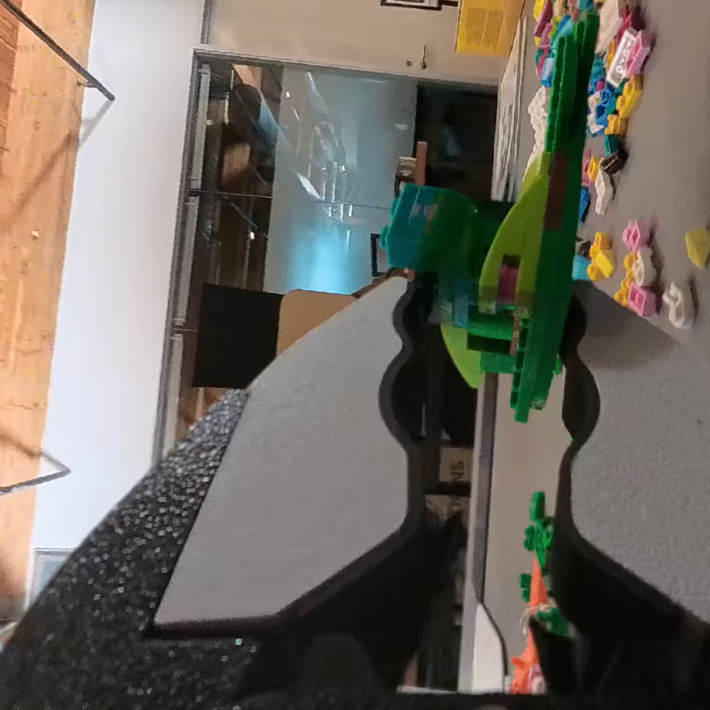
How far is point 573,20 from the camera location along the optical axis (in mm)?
287

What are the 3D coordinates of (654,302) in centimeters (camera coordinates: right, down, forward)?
(9.8, -1.7, 17.6)

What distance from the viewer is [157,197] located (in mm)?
4245

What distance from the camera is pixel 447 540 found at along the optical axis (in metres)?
2.162

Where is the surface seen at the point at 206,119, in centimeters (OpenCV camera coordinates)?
(-92.7, -161.4, 429.0)

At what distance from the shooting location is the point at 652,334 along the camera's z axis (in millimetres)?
98

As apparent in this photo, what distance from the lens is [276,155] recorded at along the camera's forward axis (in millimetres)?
4230

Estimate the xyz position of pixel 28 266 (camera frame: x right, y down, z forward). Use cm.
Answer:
(-191.2, -57.0, 420.7)

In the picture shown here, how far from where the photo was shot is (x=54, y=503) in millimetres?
4218

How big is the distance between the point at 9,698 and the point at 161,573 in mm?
16

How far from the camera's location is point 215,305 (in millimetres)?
1794

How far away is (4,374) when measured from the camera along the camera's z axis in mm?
4197

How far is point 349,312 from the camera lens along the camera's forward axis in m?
0.115
